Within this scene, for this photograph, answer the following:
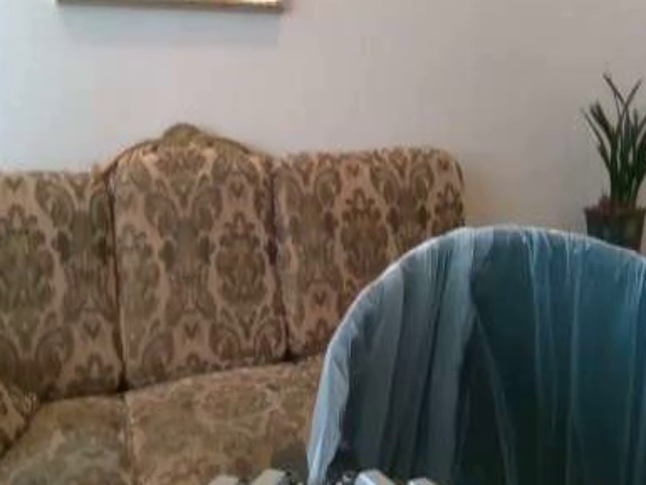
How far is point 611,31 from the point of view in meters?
2.775

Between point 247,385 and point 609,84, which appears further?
point 609,84

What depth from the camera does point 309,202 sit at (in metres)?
1.888

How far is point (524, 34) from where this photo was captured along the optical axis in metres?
2.571

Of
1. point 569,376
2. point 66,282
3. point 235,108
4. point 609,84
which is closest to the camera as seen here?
point 569,376

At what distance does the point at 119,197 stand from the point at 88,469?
0.729m

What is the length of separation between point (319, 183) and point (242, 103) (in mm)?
421

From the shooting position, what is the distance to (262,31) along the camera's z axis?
6.880ft

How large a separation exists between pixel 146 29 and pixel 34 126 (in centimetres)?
46.4

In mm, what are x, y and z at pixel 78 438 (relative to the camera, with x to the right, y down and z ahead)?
(-603, 360, 1281)

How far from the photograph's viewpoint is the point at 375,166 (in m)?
1.998

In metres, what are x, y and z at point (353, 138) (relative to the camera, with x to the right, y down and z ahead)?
(0.116, -0.320, 2.272)

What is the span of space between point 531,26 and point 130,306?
2.005 metres

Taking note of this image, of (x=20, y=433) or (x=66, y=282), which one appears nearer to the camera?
(x=20, y=433)

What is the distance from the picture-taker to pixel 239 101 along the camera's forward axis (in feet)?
6.815

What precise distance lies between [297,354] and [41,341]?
2.618 feet

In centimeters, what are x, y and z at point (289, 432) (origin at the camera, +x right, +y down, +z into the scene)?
(-8.4, 34.3, 130.0)

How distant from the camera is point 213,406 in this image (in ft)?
4.685

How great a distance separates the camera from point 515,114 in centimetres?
258.8

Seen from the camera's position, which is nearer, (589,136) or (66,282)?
(66,282)

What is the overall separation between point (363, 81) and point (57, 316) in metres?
1.358

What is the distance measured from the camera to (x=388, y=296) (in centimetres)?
27.5

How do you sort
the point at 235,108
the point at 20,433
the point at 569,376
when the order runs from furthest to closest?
1. the point at 235,108
2. the point at 20,433
3. the point at 569,376
